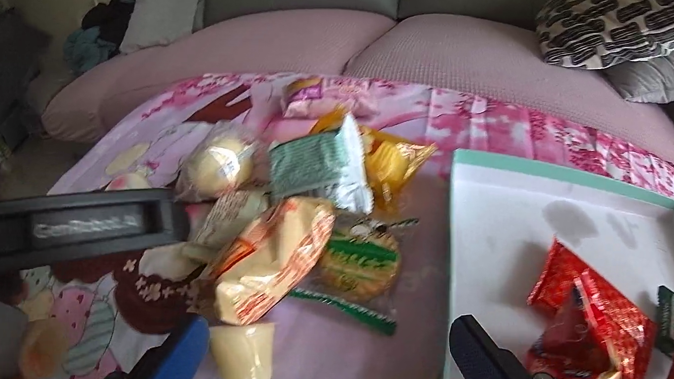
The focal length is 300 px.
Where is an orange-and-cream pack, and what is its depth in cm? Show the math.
Position in the image: (272, 265)
Opposite edges: (241, 233), (293, 287)
Size in pixels = √((293 − 241)² + (287 − 233)²) = 75 px
Actual size ≈ 4.1 cm
Depth = focal length × actual size ÷ size in pixels = 300 × 4.1 ÷ 75 = 16.4 cm
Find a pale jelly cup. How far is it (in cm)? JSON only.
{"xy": [245, 354], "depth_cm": 14.1}
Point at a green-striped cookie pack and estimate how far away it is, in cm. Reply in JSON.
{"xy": [361, 263], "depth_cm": 17.7}
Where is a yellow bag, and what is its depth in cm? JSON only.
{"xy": [395, 167], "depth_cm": 20.7}
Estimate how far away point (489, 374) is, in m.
0.076
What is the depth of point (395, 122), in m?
0.295
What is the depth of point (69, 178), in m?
0.312
